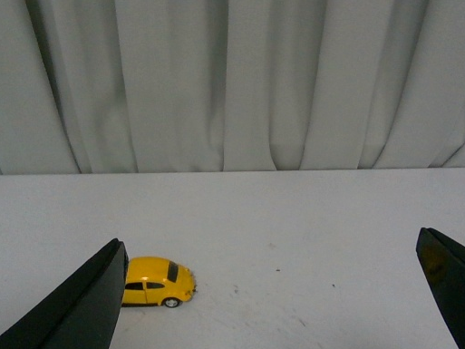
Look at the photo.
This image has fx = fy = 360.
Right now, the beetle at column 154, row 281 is 25.9 cm from the gripper tips.
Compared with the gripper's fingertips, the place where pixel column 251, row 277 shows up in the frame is lower.
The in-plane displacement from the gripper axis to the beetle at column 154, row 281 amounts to 7.5 cm left and 19.3 cm down.
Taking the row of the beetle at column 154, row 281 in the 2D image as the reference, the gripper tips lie above it.
